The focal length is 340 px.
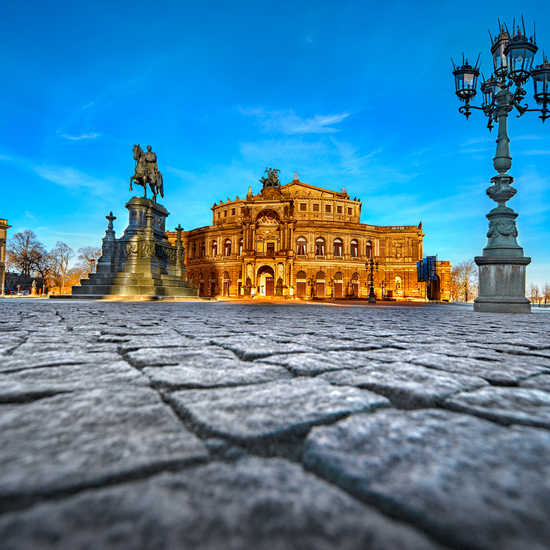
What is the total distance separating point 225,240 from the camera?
154 feet

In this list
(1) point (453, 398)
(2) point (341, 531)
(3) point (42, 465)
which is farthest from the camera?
(1) point (453, 398)

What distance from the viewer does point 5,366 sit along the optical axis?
162 cm

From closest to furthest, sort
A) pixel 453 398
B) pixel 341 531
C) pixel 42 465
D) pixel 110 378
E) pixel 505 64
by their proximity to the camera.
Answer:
pixel 341 531 → pixel 42 465 → pixel 453 398 → pixel 110 378 → pixel 505 64

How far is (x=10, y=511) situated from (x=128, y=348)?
176 cm

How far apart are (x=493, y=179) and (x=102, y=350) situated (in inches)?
384

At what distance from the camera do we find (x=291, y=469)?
0.68 metres

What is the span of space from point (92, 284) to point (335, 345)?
15474 mm

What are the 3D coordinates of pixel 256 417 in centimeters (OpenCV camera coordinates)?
(-5, 40, 96)

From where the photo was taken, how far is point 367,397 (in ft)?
3.88

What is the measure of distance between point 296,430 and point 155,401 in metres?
0.51

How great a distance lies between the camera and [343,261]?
4397cm

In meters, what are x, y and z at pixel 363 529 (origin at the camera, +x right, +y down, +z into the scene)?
(0.13, 0.38, 0.50)

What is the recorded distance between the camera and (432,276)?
107 ft

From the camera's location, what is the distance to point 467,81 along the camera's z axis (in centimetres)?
860

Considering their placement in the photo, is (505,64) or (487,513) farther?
(505,64)

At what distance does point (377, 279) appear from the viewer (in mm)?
45906

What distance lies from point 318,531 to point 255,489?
0.15 m

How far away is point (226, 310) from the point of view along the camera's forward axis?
861 cm

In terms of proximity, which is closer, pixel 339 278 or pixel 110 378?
pixel 110 378

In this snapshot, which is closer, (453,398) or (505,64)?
(453,398)

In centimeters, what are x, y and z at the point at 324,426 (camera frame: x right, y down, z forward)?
(13, 40, 90)

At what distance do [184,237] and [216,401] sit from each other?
175 feet
